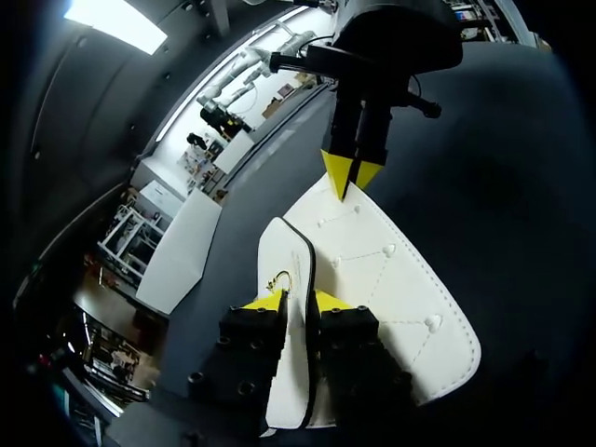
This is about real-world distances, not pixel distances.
range the spot at pixel x=387, y=193 to the spot at pixel x=152, y=129 - 18.9 feet
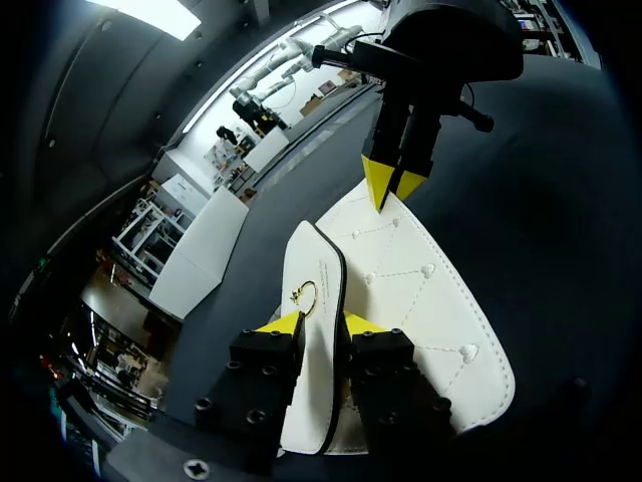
range the spot at pixel x=502, y=214 to the spot at pixel x=389, y=206 - 0.3 feet
